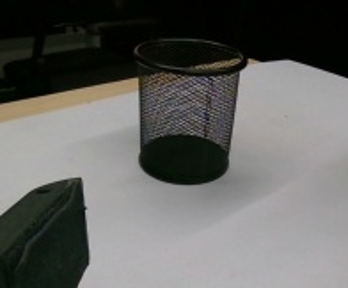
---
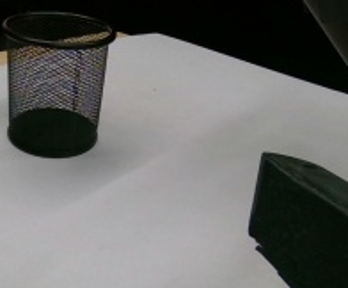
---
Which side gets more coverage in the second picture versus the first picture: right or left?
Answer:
Right
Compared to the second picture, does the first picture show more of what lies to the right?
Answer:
No
